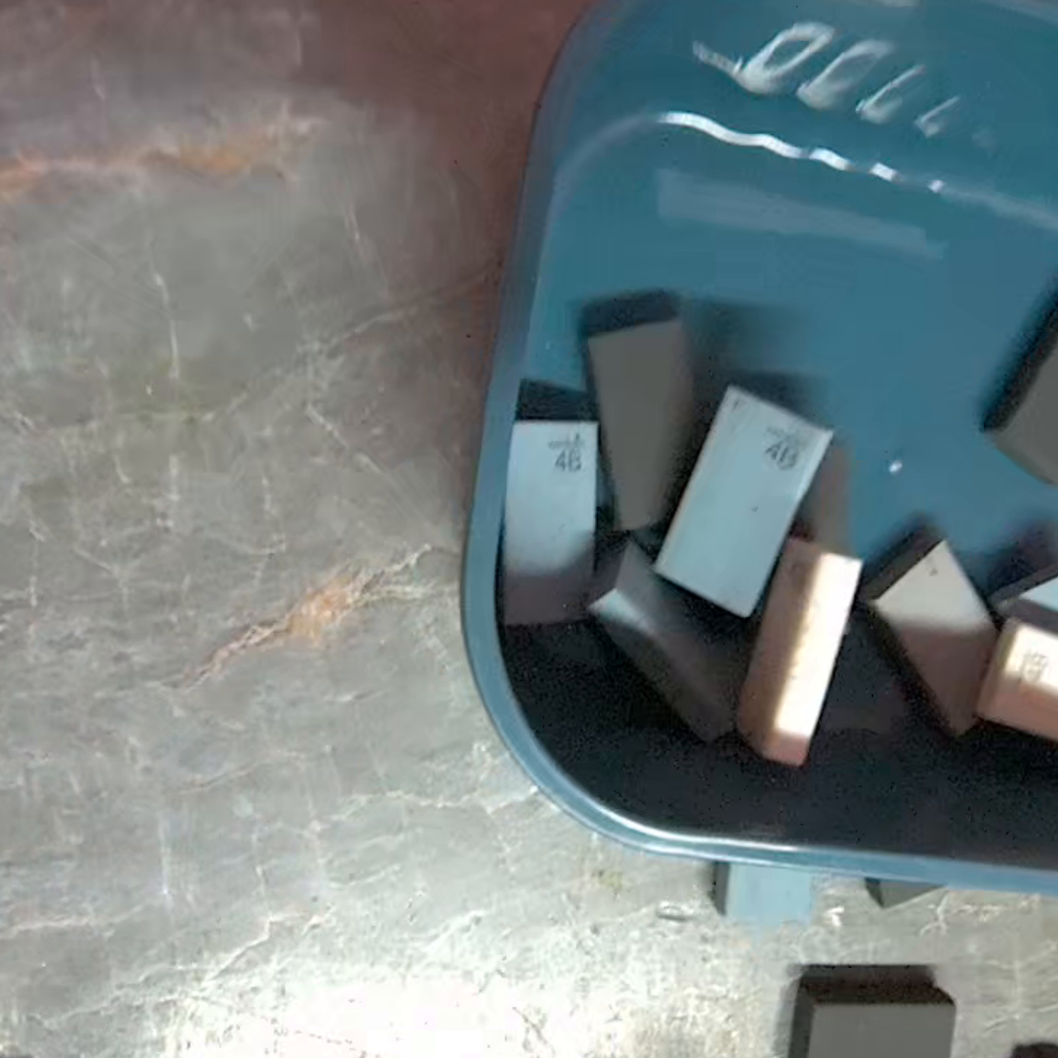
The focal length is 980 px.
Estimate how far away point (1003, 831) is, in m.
0.22
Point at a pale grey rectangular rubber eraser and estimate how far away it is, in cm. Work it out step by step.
Location: (553, 447)
Opposite edges: (548, 421), (548, 623)
Span in the image = 623 − 421 = 202 px
Physical span ≈ 4.4 cm
Distance from the camera = focal length × physical span ÷ span in the image = 980 × 4.4 ÷ 202 = 21.3 cm
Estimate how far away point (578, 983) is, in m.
0.26
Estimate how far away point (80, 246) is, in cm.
21.6
